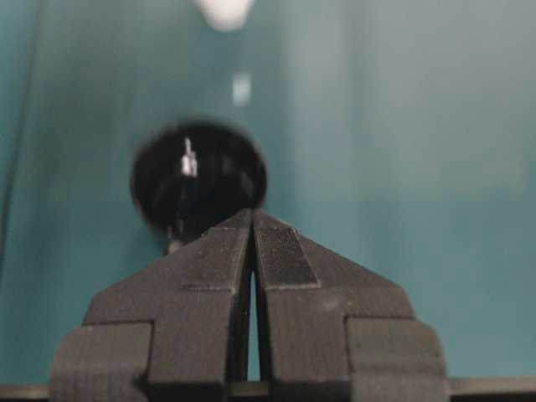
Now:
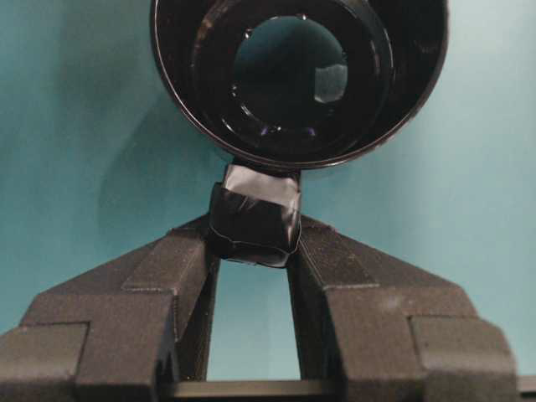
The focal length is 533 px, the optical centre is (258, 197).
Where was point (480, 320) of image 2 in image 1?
moved
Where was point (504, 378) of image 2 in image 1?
on the gripper
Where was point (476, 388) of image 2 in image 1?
on the gripper
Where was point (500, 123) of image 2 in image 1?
[333, 91]
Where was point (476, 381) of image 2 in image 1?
on the gripper
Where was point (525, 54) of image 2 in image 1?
[343, 59]
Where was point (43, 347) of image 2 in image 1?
on the gripper
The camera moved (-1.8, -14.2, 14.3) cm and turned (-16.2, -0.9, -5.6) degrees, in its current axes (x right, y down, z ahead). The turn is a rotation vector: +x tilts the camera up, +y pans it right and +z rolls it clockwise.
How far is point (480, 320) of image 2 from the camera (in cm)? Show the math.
In image 1: it moved, so can't triangulate
Depth ≈ 9.1 cm
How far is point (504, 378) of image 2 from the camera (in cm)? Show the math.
In image 1: it moves with the camera, so can't triangulate
Depth ≈ 8.7 cm
